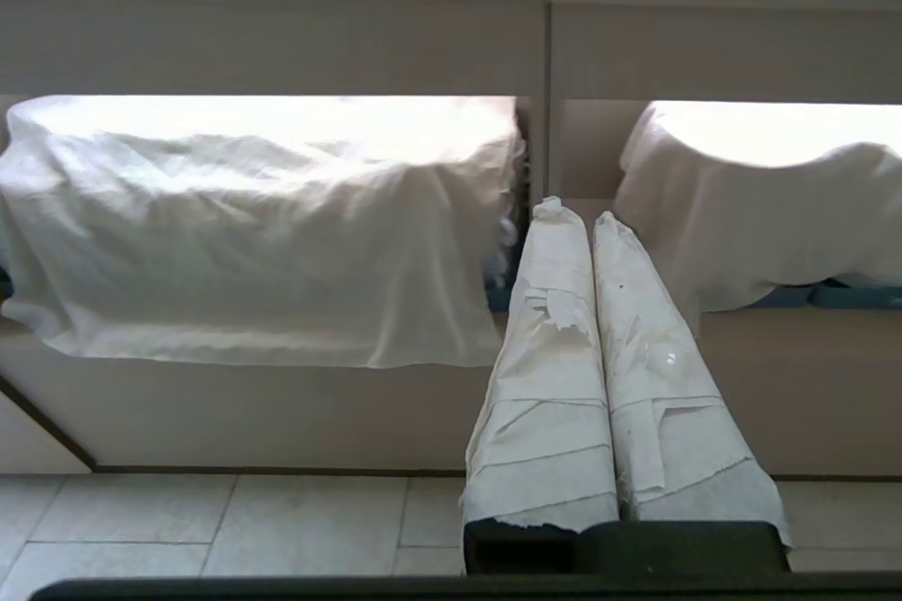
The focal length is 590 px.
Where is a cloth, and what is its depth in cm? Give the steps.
Pixel: (240, 230)
Edges: (2, 231), (494, 232)
Span in the image = √((494 - 2)² + (232 - 231)²) = 492 px
Real span ≈ 66.6 cm
Distance = focal length · real span / span in the image = 590 · 66.6 / 492 = 79.9 cm
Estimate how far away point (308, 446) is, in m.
1.030
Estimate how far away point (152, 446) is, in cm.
103.4
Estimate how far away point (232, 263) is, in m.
0.812
